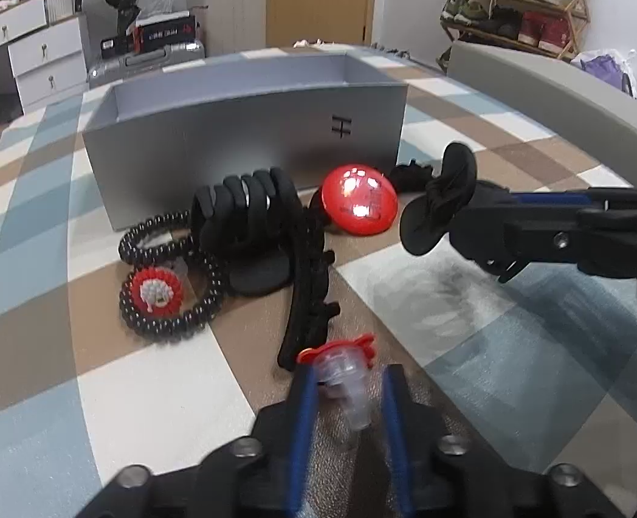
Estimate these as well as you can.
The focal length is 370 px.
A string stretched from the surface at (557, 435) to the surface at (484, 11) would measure 173.8 centimetres.
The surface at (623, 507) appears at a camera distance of 8.0 centimetres.
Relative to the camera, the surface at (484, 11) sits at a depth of 125.1 centimetres.
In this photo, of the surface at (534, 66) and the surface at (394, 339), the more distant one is the surface at (534, 66).
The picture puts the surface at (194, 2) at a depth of 137.8 centimetres.
